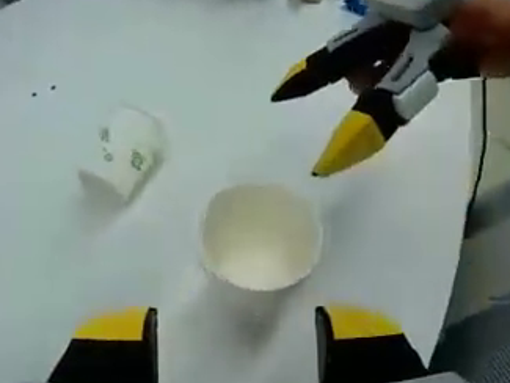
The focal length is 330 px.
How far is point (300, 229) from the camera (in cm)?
20.6
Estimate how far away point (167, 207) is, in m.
0.329
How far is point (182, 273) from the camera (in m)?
0.282
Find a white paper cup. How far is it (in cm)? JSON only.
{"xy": [262, 233], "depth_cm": 21.9}
